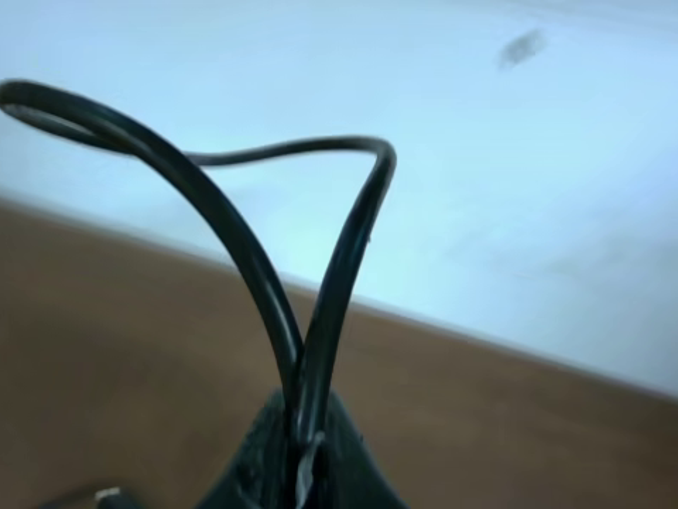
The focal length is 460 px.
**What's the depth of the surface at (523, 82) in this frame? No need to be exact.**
15 inches.

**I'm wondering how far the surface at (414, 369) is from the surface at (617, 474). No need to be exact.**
About 9 inches, straight-line.

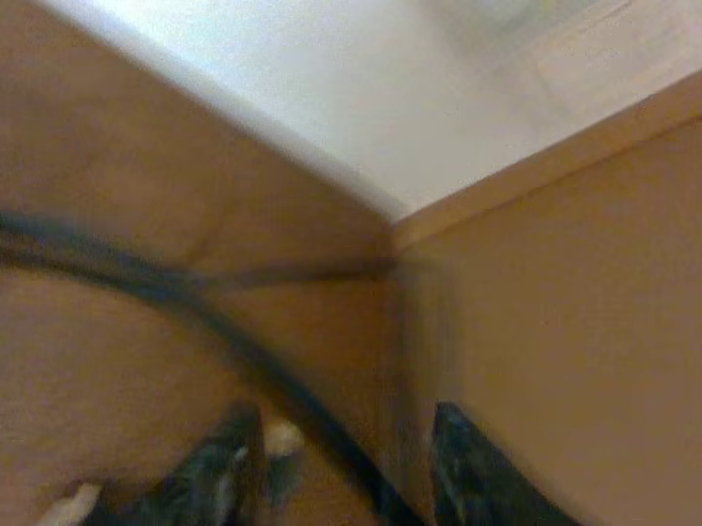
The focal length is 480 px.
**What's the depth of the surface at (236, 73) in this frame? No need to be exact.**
11 inches.

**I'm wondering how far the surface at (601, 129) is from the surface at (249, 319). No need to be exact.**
About 11 inches, straight-line.

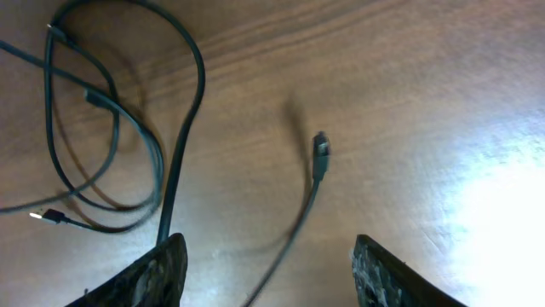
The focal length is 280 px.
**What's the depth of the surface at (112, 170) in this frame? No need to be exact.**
12 inches.

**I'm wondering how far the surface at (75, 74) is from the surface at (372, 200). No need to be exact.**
About 13 inches, straight-line.

